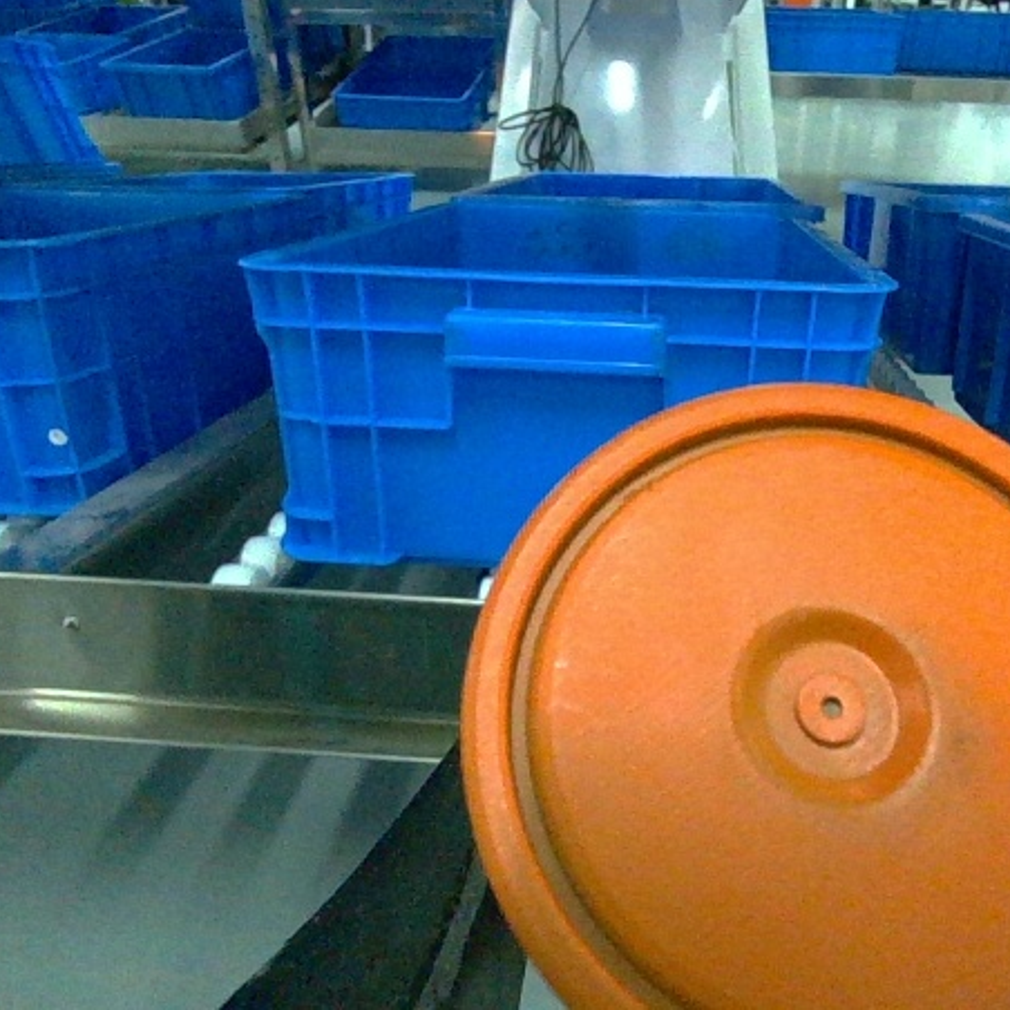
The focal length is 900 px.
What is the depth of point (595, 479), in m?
0.066
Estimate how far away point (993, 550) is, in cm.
6.5
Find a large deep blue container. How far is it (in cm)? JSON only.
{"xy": [899, 226], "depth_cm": 93.3}
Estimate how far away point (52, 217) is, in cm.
87.2
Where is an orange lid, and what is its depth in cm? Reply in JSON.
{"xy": [805, 740], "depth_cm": 6.4}
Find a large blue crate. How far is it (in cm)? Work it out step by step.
Position in the image: (463, 345)
Edge pixels: (280, 411), (876, 321)
Size in the image = √((876 − 280)² + (411 − 321)²) = 603 px
Real size ≈ 30.3 cm
Depth = focal length × real size / size in the image = 900 × 30.3 / 603 = 45.2 cm
